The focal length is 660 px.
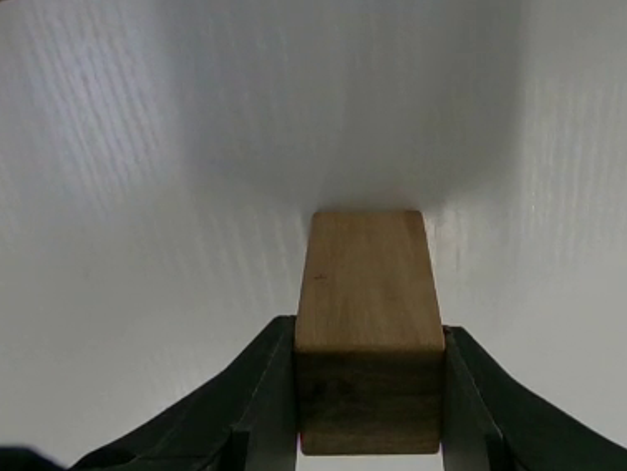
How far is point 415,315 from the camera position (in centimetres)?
13.2

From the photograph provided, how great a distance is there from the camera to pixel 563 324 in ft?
0.613

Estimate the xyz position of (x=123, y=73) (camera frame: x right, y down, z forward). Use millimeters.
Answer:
(-45, -39, 163)

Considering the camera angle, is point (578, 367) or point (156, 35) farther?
point (578, 367)

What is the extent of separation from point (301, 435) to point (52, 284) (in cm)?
9.7

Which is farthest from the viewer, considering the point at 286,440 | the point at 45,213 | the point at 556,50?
the point at 45,213

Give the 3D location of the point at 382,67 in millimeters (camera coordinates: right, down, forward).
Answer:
(17, -40, 156)

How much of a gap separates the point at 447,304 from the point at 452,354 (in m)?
0.069

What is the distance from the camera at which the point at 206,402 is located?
0.098 meters

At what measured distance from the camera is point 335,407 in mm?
131

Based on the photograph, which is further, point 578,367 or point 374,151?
point 578,367

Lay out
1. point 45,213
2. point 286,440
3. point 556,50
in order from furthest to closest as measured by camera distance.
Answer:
point 45,213 → point 556,50 → point 286,440

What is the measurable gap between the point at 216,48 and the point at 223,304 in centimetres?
7.3

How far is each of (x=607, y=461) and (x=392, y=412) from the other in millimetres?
66

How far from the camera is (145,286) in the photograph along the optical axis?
19.3cm

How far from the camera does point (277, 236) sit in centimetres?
18.1

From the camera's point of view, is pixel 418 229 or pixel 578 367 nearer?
pixel 418 229

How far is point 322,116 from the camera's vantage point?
164 mm

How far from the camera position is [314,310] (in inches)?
5.35

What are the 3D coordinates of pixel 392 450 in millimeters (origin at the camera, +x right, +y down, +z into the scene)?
(17, 46, 137)

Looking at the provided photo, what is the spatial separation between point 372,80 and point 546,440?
0.336 ft

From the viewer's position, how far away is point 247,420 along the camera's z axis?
0.296 feet

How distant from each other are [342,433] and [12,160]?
0.111 metres
